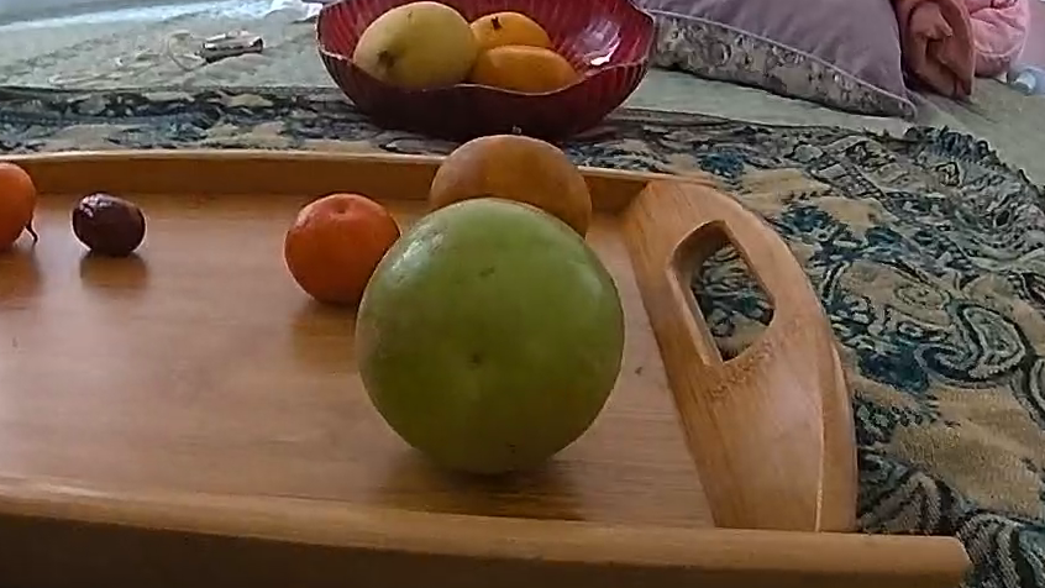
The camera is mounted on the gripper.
Prompt: How far away does the red bowl at column 586, row 14 sit from the point where this was shot in centimeters? Roughly is fine.
Response: 58 centimeters.

Prompt: Estimate the green fruit at column 491, row 320's real width, not how big it looks in the image. Use centimeters. Roughly is fine.
Response: 5 centimeters.

Prompt: depth from camera for the small orange at column 339, row 237
Use centimeters. Roughly is fine.
Response: 27 centimeters.

Prompt: Determine the distance from the purple pillow at column 744, row 3 to the small orange at column 339, row 237. Use centimeters. Roughly is fine.
Response: 71 centimeters.

Prompt: What's the camera's distance to the green fruit at column 491, row 320 in centimeters? Roughly is fine.
Response: 17 centimeters.

Prompt: distance camera the purple pillow at column 744, row 3
Use centimeters. Roughly is fine.
Response: 79 centimeters.

